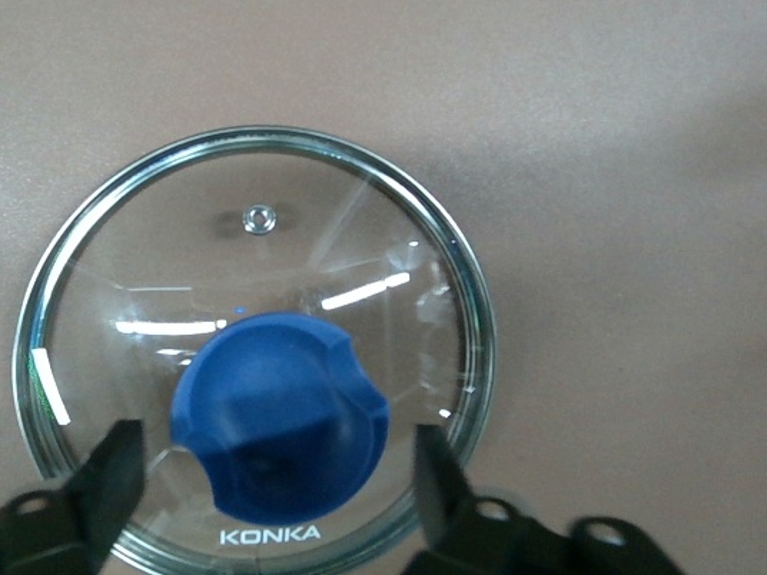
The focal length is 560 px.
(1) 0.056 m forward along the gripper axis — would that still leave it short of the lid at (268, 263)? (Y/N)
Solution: N
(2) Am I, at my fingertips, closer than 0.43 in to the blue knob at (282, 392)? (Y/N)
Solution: N
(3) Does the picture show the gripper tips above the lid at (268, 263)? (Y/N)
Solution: N
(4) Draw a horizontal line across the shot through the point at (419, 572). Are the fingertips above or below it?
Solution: above
